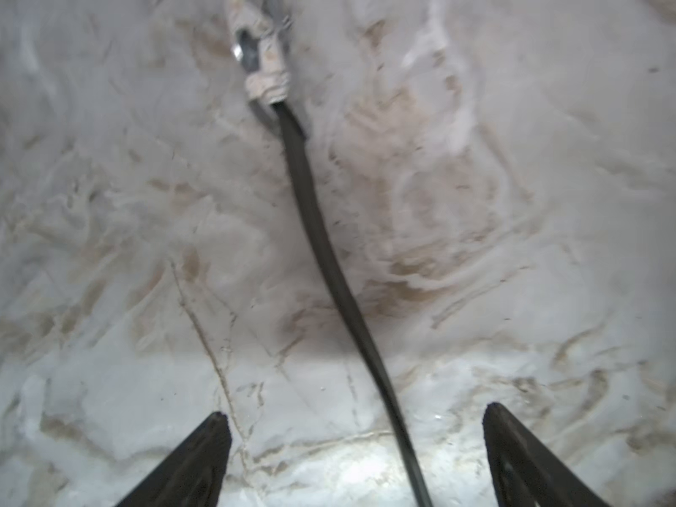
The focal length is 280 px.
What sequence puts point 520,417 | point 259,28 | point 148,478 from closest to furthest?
point 148,478, point 259,28, point 520,417

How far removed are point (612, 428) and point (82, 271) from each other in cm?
27.5

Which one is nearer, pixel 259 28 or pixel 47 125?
pixel 259 28

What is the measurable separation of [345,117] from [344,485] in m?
0.172

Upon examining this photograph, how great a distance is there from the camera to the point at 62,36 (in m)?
0.151

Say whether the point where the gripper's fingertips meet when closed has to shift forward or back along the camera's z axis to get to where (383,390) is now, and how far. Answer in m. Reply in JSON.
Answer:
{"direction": "forward", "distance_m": 0.045}

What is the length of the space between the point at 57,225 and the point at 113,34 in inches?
3.71

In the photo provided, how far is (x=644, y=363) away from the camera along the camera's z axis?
13.5 centimetres

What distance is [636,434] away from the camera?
0.440 ft

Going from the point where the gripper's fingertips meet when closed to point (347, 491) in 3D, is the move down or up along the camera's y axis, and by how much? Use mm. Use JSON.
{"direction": "down", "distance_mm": 57}

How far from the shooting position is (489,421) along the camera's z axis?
8.7 cm

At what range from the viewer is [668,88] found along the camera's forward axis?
14.0cm

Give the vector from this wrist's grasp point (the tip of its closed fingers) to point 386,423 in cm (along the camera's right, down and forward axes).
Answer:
(2.1, 2.5, 4.5)

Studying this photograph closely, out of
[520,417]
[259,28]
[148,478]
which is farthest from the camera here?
[520,417]

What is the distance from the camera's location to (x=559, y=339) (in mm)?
137

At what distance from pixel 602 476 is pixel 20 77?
0.346 m

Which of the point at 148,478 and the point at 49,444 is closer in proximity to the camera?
the point at 148,478

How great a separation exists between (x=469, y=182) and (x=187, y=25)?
0.159 metres

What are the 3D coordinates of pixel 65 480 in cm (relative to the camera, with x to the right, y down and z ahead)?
(-13.6, 10.6, 14.2)

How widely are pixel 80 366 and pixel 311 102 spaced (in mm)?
169

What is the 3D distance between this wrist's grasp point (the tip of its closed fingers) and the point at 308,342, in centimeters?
5.2

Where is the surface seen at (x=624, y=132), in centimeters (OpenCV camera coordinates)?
(14.3, -5.7, 14.0)

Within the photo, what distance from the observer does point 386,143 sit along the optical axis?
0.471ft

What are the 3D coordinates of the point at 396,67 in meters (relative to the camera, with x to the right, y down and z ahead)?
(0.030, -0.087, 0.145)

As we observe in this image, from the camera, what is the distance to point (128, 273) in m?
0.145

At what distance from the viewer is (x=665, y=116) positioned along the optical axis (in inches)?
5.51
